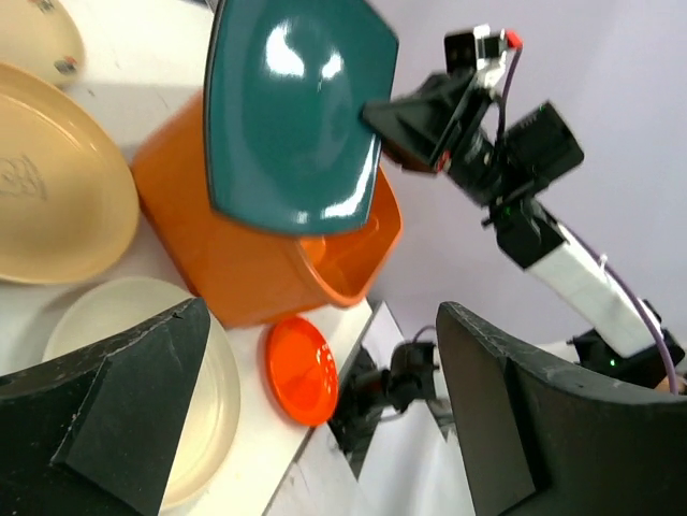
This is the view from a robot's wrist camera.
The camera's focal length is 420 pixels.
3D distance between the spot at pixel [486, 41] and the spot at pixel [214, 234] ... 32cm
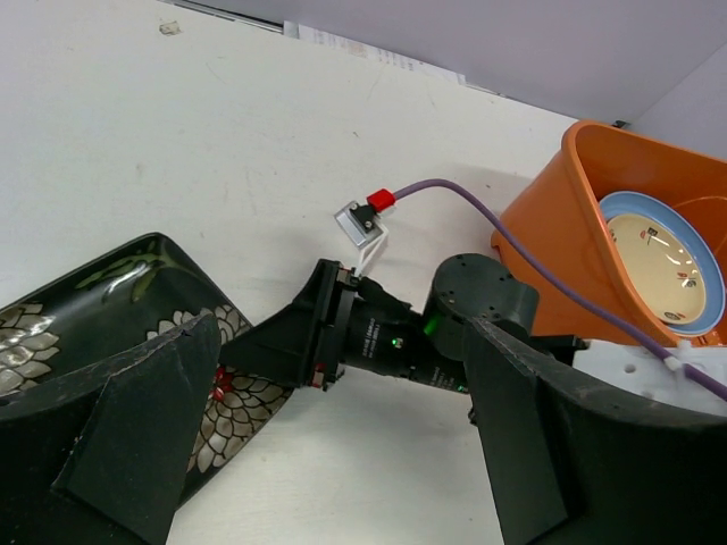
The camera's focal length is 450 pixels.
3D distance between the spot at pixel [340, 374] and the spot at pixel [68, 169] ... 32cm
